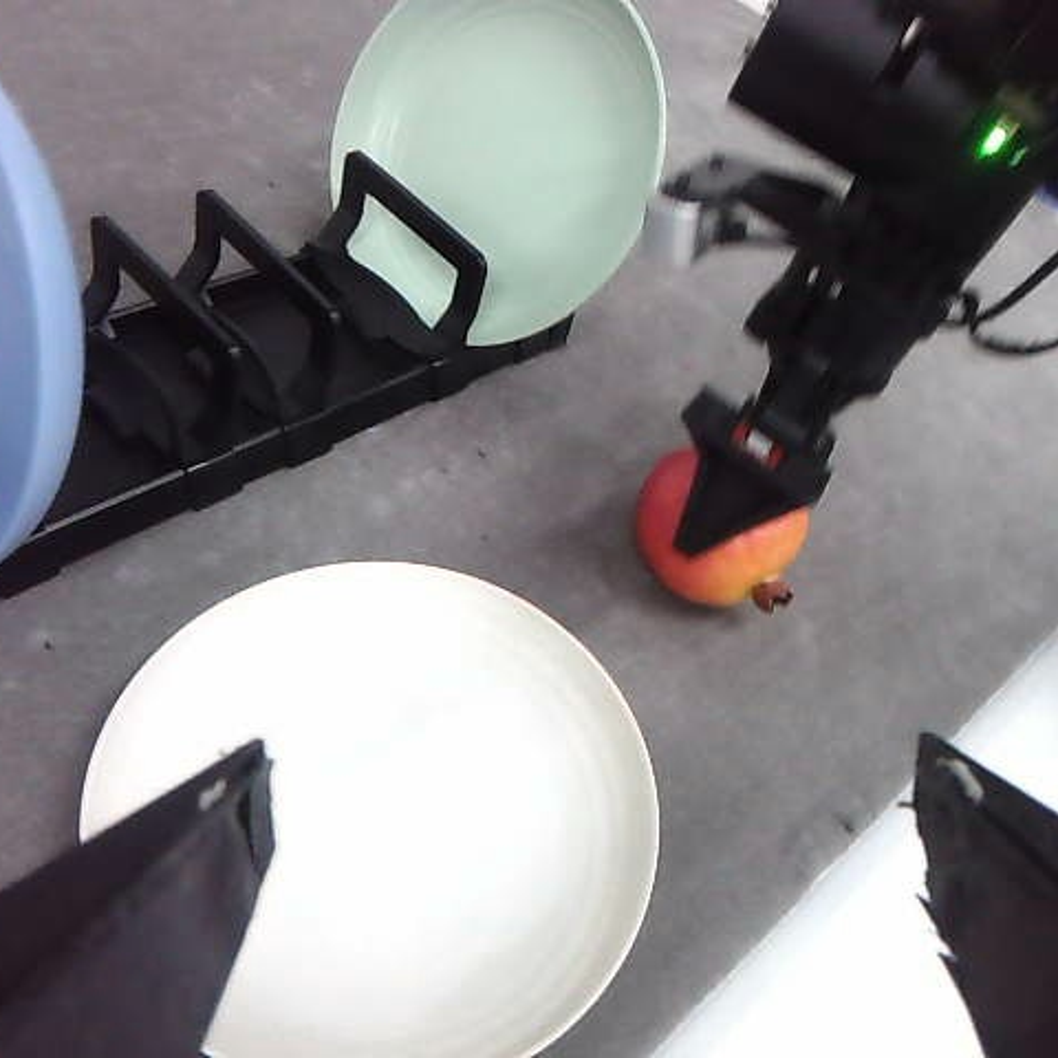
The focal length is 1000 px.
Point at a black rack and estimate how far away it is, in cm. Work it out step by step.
Location: (225, 384)
Endpoints: (93, 219), (221, 500)
Span in the image = √((221 - 93)² + (500 - 219)²) = 309 px
Physical span ≈ 13.6 cm
Depth = focal length · physical span / span in the image = 1000 · 13.6 / 309 = 44.0 cm
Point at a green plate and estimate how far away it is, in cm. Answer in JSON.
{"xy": [514, 111], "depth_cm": 55.0}
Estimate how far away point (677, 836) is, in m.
0.42
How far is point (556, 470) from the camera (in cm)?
53.1
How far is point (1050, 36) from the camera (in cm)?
29.5
